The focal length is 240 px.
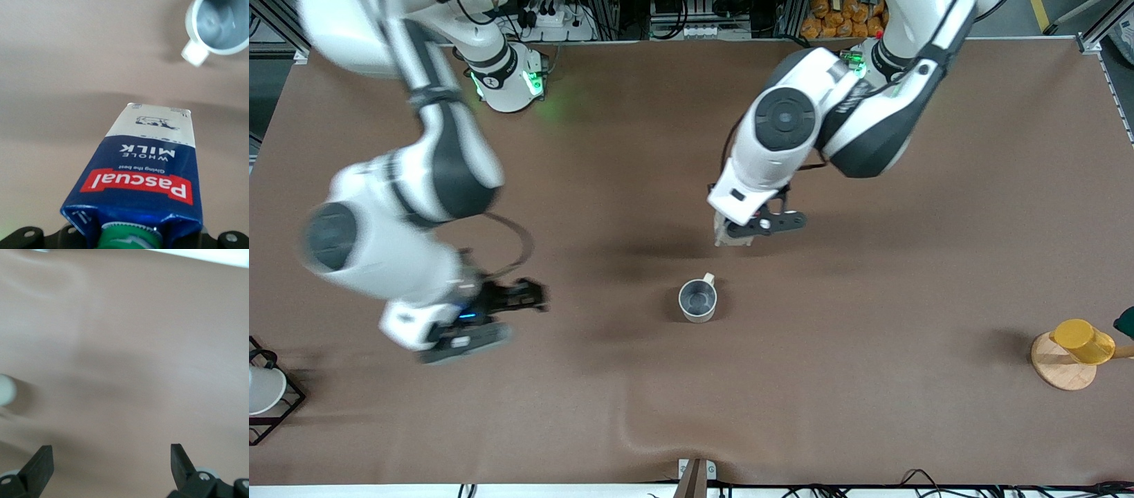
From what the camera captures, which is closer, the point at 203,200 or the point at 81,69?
the point at 81,69

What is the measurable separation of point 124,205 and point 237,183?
414 mm

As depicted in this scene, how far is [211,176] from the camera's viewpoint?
0.444 metres

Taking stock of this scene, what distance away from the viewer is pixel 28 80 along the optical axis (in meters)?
0.425

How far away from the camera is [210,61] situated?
0.374 m

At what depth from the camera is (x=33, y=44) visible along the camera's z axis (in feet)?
1.324

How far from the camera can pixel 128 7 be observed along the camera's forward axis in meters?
0.365

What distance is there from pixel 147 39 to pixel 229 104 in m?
0.175

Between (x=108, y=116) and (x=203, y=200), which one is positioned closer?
(x=108, y=116)

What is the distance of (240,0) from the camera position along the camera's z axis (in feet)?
0.971

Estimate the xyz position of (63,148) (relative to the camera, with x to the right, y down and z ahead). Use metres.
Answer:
(-0.112, 0.045, 0.461)

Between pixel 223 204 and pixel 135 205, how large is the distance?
1.412 feet

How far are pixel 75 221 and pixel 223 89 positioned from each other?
13.81 inches

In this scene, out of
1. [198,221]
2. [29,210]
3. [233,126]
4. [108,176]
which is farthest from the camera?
[29,210]

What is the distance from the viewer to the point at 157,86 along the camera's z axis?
399 millimetres

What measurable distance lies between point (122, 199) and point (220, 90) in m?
0.338

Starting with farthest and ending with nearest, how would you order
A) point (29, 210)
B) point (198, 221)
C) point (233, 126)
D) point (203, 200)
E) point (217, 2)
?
point (29, 210)
point (203, 200)
point (233, 126)
point (217, 2)
point (198, 221)

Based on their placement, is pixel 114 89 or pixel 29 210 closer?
pixel 114 89

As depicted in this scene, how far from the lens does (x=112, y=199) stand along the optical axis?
0.105 metres

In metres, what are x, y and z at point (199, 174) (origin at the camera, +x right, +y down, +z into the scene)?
(0.146, 0.096, 0.445)

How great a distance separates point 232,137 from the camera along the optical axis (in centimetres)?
41.2

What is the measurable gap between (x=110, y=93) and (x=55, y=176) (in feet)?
0.665

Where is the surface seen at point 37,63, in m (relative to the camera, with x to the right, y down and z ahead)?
(-0.141, -0.100, 0.413)
